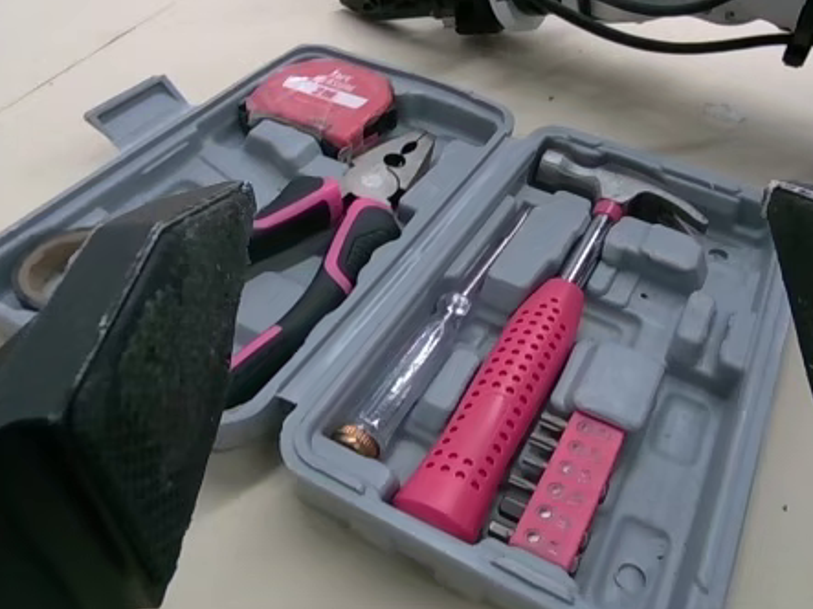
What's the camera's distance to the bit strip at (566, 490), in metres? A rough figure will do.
0.19
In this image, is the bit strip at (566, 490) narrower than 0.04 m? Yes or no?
Yes
